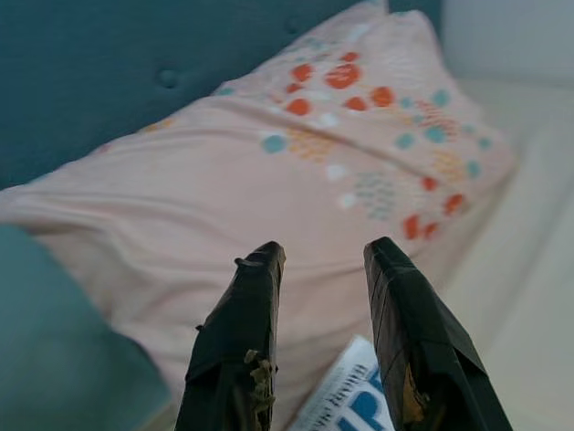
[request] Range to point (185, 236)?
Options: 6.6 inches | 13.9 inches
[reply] 13.9 inches
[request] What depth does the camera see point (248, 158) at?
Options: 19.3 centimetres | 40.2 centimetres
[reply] 40.2 centimetres
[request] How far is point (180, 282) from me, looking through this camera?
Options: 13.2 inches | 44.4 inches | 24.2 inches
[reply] 13.2 inches
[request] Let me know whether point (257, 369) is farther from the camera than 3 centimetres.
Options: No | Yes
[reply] Yes
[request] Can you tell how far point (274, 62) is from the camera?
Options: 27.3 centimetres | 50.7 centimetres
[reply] 50.7 centimetres
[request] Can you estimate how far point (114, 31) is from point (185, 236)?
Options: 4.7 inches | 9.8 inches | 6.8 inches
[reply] 9.8 inches
